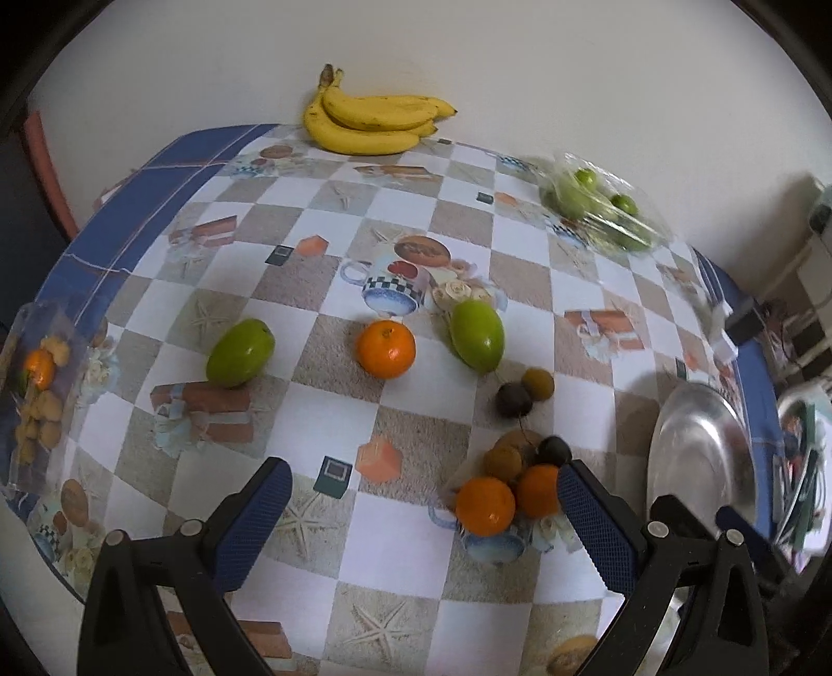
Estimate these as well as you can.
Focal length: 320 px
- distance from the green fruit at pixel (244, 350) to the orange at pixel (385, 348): 4 in
